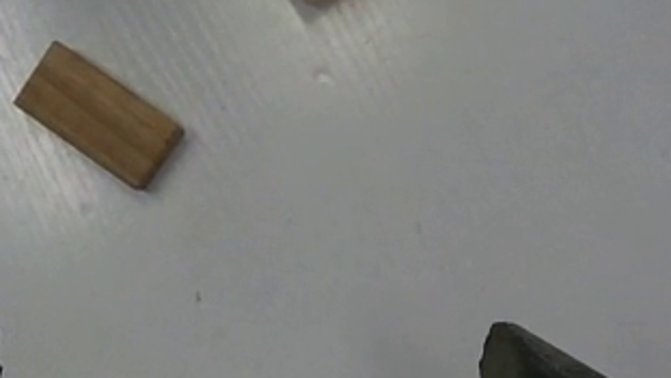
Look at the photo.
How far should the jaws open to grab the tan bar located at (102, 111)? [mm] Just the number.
30
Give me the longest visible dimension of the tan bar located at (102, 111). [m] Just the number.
0.06
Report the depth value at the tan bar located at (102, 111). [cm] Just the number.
32
